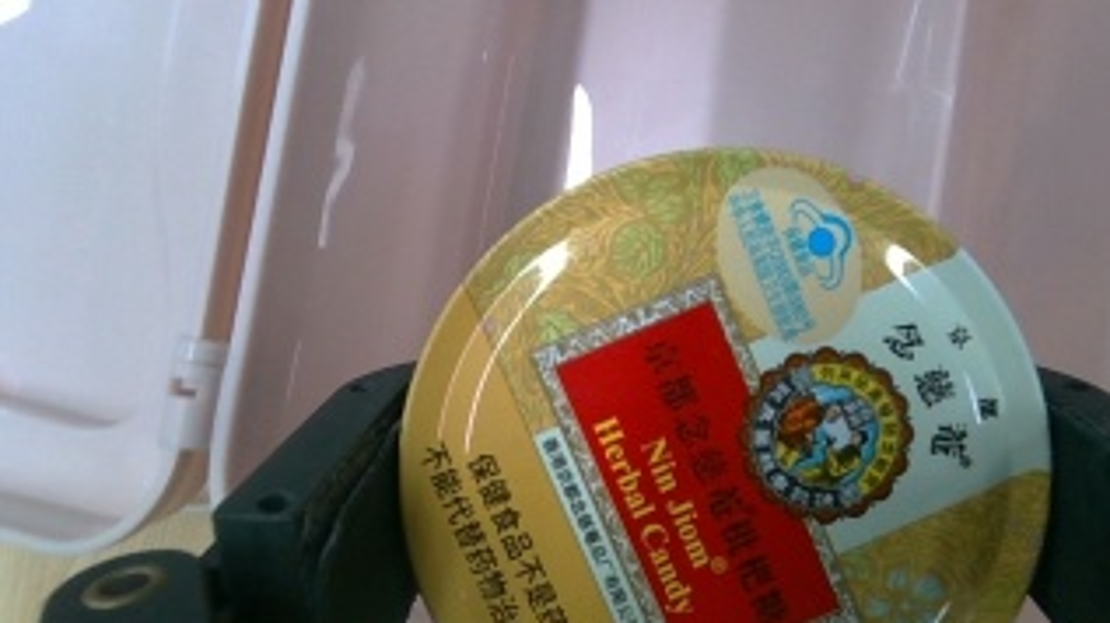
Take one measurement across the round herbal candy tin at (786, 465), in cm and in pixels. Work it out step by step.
Real size ≈ 6.2 cm
Edge pixels: (404, 465), (1048, 465)
Size in the image = 1048 − 404 = 644 px
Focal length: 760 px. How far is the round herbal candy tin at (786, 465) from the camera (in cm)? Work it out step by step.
Depth = focal length × real size ÷ size in the image = 760 × 6.2 ÷ 644 = 7.3 cm
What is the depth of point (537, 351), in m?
0.071
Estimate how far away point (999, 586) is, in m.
0.073
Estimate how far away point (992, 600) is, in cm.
7.3
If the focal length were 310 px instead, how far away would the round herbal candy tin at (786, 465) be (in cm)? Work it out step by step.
Depth = focal length × real size ÷ size in the image = 310 × 6.2 ÷ 644 = 3.0 cm
